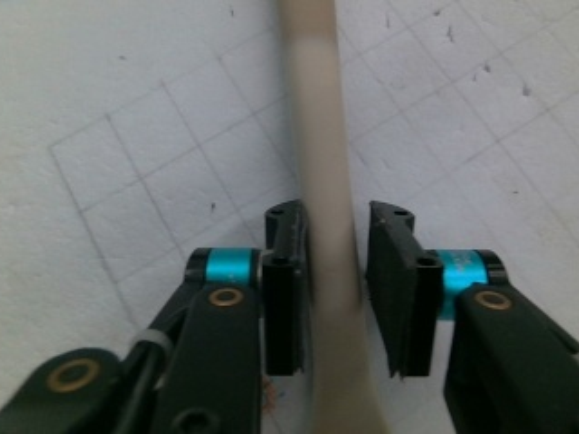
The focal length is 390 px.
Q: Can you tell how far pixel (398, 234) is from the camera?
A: Its depth is about 8.1 cm.
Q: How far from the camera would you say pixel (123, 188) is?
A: Looks like 11.8 cm.
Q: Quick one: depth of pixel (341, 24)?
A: 12.9 cm from the camera.
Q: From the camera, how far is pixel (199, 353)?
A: Approximately 5.5 cm.
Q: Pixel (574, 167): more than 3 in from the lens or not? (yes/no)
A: Yes
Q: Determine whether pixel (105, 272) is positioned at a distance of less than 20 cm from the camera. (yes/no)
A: Yes
